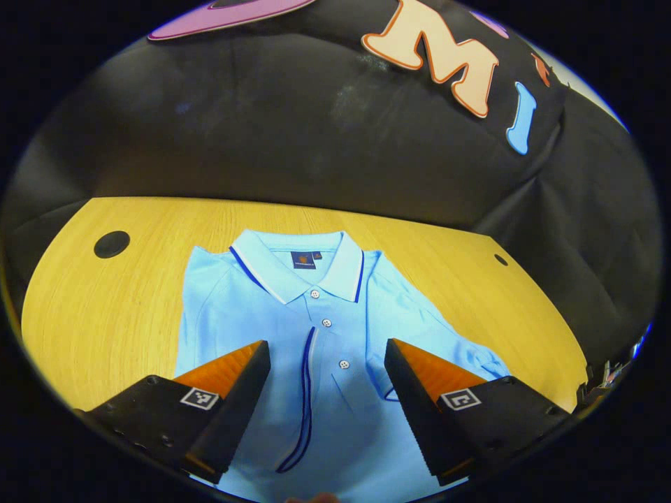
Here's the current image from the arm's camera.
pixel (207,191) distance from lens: 11 inches
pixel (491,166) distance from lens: 16 inches
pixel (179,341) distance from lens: 5 inches
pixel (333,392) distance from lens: 5 inches
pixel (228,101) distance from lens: 8 inches
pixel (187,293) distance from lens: 6 inches
